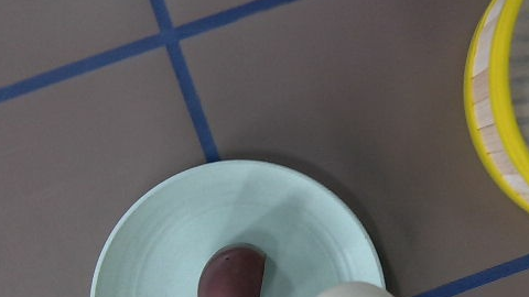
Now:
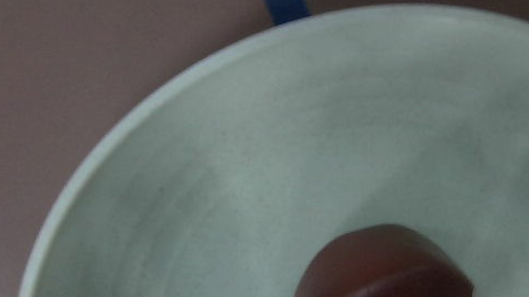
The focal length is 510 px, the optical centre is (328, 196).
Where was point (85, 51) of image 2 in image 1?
[137, 171]
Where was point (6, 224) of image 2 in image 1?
[96, 235]
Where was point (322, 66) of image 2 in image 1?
[219, 179]
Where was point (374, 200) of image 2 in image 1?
[243, 234]
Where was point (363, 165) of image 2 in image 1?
[238, 219]
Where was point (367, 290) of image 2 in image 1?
[223, 256]
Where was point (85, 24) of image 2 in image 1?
[139, 162]
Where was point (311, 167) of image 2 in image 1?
[218, 219]
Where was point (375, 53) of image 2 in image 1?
[238, 176]
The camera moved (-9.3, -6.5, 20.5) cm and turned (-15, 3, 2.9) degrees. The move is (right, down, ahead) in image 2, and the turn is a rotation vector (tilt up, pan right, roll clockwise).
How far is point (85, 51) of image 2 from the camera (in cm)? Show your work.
In image 1: (137, 171)
Lens distortion: small
With the camera's turn undone = (137, 171) rotated by (15, -3, -2.9) degrees = (91, 41)
Shift in y = 41 - 51 = -10 px
Pixels from centre = 41 - 196 = -155 px
Depth = (focal length * move down - pixels from centre * move ahead) / shift = (510 * (-6.5) - (-155) * 20.5) / (-10) = (-3315 - (-3177.5)) / (-10) = -137.5 / (-10) = 13.8 cm
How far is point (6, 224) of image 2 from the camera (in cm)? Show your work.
In image 1: (96, 235)
Lens distortion: small
With the camera's turn undone = (96, 235) rotated by (15, -3, -2.9) degrees = (59, 113)
Shift in y = 113 - 224 = -111 px
Pixels from centre = 113 - 196 = -83 px
Depth = (focal length * move down - pixels from centre * move ahead) / shift = (510 * (-6.5) - (-83) * 20.5) / (-111) = (-3315 - (-1701.5)) / (-111) = -1613.5 / (-111) = 14.5 cm
